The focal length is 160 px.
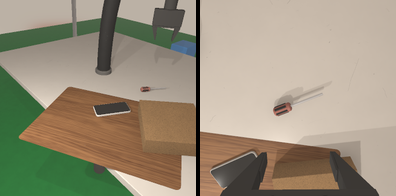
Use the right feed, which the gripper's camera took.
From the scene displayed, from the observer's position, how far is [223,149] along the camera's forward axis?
0.431 metres

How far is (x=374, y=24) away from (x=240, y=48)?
0.296 metres

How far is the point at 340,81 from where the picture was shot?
383mm

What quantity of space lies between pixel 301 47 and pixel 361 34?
5.22 inches

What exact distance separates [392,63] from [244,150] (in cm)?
42.4

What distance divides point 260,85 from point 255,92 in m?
0.022

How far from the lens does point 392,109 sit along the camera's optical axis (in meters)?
0.402

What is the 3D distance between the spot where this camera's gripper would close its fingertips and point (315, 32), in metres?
0.279

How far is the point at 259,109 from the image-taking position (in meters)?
0.401

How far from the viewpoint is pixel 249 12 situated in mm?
342

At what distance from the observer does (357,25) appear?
0.350 m

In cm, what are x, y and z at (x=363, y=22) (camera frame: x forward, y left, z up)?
(34.8, -14.0, 16.1)

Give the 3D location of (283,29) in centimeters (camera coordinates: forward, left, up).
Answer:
(35.2, 3.1, 14.9)

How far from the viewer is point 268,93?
39.0 centimetres

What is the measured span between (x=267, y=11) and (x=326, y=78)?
193mm

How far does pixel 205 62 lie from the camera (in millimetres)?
370

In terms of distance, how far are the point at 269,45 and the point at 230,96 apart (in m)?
0.155

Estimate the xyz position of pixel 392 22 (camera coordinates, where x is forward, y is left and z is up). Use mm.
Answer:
(349, -201, 160)

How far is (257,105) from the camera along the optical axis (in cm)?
39.9
